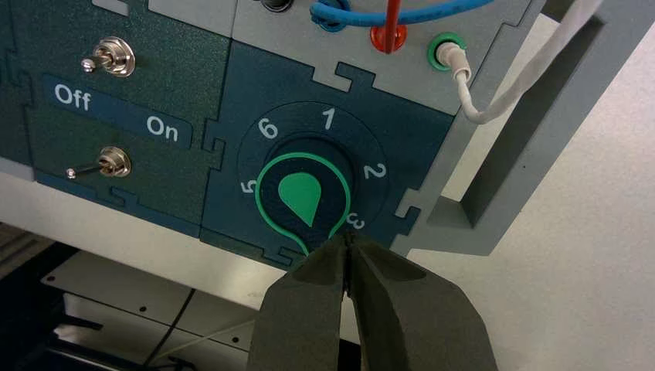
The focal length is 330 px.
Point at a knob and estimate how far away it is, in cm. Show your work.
Pixel: (112, 57)
Endpoints: (107, 71), (112, 36)
Span in the image = √((112 - 107)² + (71 - 36)²) = 35 px
Physical span ≈ 1.5 cm
Depth = focal length × physical span / span in the image = 330 × 1.5 / 35 = 14.1 cm
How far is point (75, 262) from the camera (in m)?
0.52
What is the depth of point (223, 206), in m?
0.17
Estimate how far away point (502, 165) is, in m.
0.15
